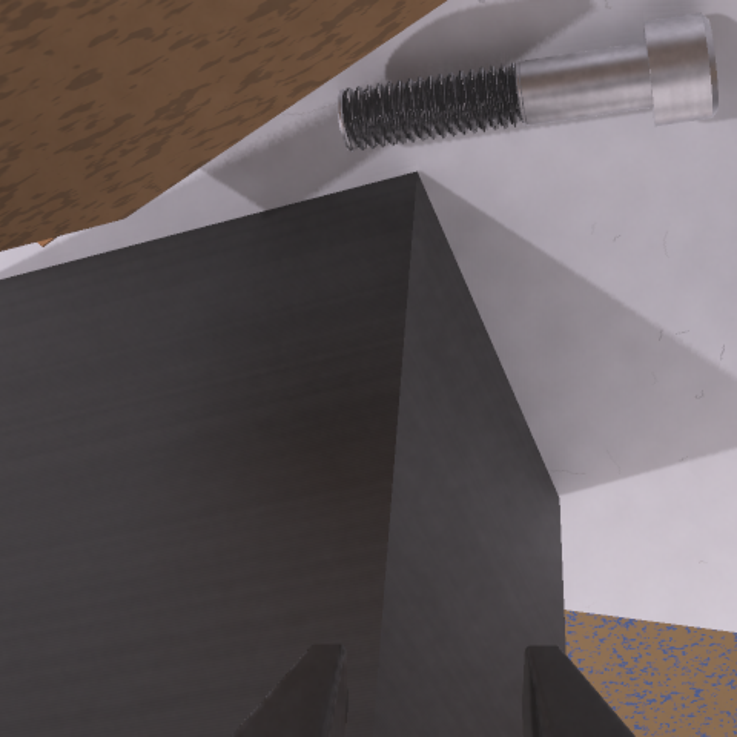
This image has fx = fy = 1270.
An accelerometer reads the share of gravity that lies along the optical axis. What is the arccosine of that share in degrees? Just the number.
45
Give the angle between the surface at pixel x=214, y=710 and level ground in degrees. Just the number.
90
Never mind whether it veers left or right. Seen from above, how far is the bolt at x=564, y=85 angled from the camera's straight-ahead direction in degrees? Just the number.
72
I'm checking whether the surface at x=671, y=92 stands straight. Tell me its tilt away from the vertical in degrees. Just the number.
81
